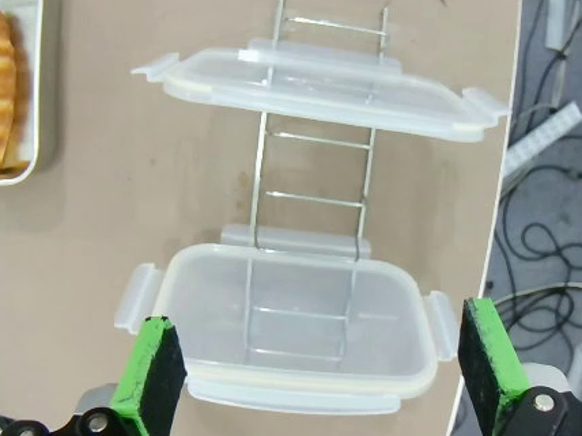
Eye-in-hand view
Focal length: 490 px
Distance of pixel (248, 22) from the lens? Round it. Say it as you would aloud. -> thirty-eight centimetres
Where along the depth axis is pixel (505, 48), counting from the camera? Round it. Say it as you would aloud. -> thirty-nine centimetres
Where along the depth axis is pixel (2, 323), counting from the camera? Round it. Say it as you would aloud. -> forty-four centimetres
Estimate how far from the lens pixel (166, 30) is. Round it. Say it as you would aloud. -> thirty-nine centimetres
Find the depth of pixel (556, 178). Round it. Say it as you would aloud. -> one hundred thirty-two centimetres
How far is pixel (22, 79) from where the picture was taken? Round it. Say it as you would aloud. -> thirty-nine centimetres
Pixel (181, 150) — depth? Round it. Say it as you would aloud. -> forty-one centimetres
